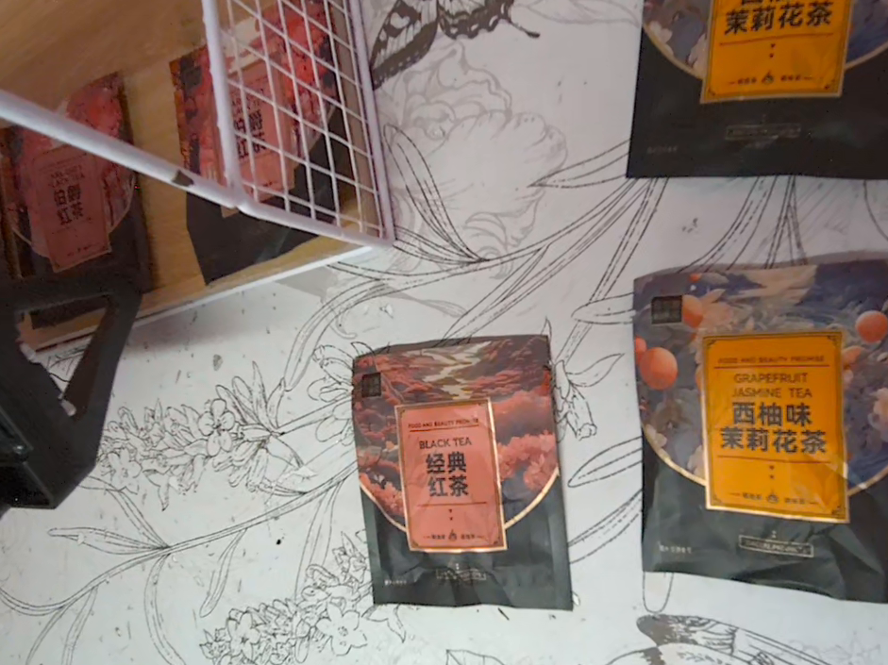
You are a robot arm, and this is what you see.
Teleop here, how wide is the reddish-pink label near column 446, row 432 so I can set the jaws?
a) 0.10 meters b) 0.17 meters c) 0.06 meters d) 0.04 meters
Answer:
d
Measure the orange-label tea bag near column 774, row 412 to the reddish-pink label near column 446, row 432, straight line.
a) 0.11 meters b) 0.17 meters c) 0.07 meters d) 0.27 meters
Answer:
a
